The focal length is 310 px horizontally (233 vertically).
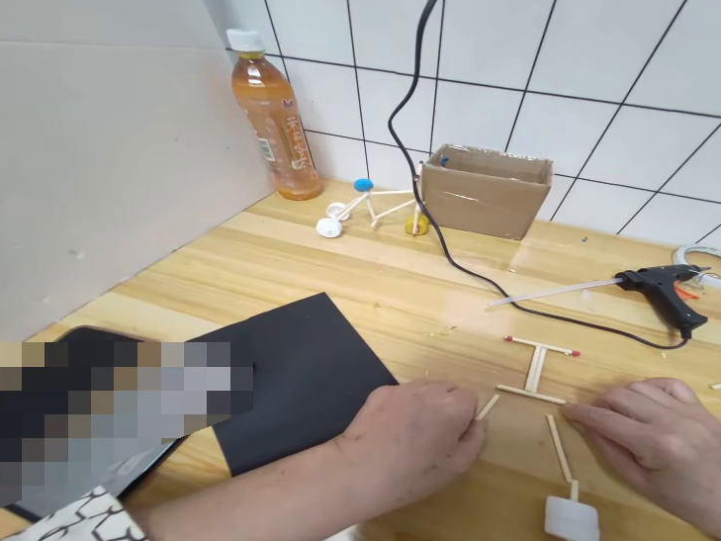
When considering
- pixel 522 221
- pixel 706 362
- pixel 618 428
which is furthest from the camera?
pixel 522 221

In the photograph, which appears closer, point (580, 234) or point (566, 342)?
point (566, 342)

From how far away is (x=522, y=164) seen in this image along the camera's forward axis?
15.19 inches

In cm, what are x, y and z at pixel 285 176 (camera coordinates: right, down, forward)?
(-9.3, -16.4, 47.4)

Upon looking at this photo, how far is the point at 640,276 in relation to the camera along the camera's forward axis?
0.295 m

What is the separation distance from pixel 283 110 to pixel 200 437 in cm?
43.1

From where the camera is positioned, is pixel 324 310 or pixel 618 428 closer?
pixel 618 428

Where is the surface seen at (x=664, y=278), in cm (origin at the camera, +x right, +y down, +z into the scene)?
(34.1, 0.8, 28.7)

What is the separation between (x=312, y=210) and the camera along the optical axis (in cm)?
48.9

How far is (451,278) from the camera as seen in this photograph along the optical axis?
34.7 centimetres

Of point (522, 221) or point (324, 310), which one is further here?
point (522, 221)

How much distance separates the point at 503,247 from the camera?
386 millimetres

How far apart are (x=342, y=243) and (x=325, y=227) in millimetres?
31

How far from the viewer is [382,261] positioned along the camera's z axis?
1.253 ft

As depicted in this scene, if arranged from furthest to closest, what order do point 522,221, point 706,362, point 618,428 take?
point 522,221, point 706,362, point 618,428

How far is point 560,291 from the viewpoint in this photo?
31.5 centimetres

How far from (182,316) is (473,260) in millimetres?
321

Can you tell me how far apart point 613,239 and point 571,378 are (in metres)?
0.296

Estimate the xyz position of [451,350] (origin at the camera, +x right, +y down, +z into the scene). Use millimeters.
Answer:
(86, 101, 273)

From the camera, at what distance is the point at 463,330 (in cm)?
28.9

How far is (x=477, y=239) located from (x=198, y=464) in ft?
1.322

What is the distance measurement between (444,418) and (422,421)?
0.013 m

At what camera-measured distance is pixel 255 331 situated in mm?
318
